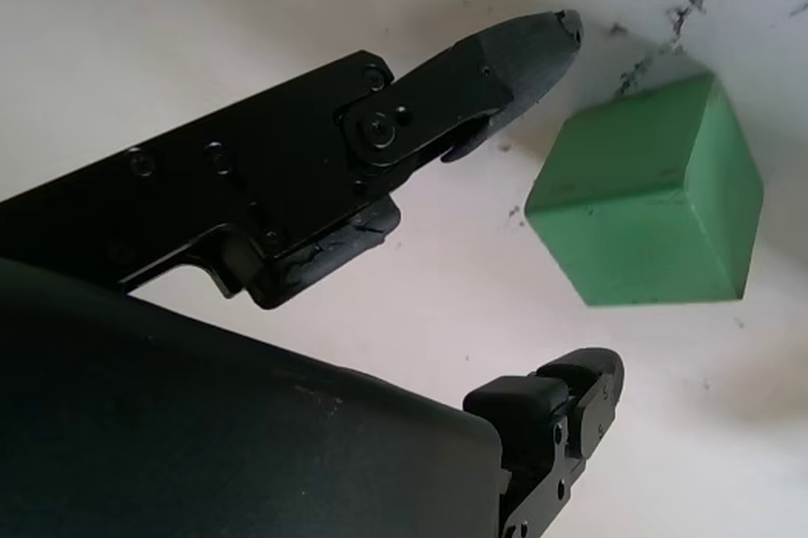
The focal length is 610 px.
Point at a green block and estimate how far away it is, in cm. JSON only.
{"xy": [645, 201], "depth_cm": 15.0}
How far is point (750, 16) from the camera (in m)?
0.152
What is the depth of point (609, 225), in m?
0.163
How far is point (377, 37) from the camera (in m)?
0.212
